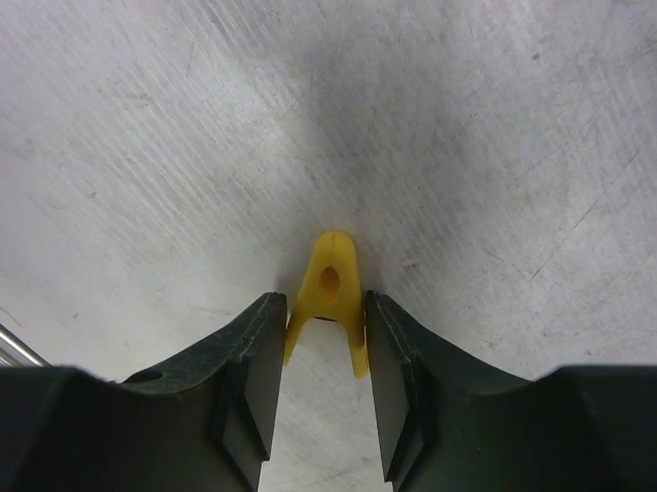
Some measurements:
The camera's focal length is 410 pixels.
Query: Estimate the distance that separates the surface at column 159, row 264 and the surface at column 492, row 361. Report lengths in cm.
Result: 13.4
Query: Estimate depth: the surface at column 500, row 264. Report lengths in cm.
Result: 13.4
Query: Depth check: which is nearer the camera, the surface at column 492, row 361 or the surface at column 473, row 41?
Result: surface at column 473, row 41
